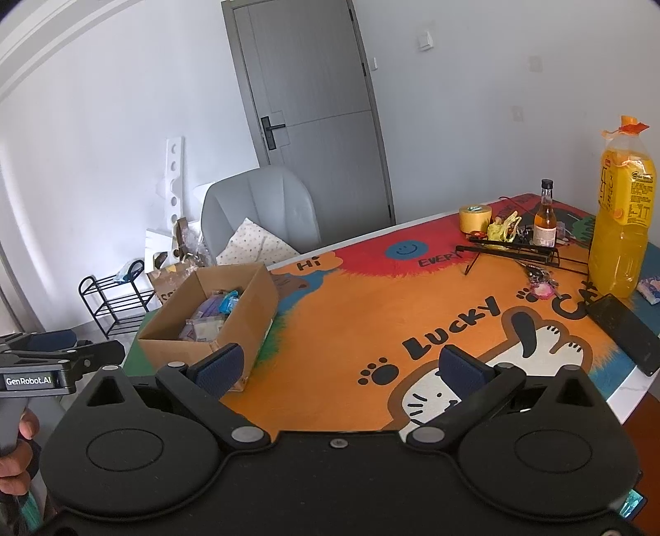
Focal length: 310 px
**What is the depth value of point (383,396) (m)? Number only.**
0.349

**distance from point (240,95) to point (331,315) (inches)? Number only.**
70.7

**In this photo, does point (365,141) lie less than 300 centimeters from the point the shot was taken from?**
Yes

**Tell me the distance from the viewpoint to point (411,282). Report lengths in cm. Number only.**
54.8

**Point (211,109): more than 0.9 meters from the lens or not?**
Yes

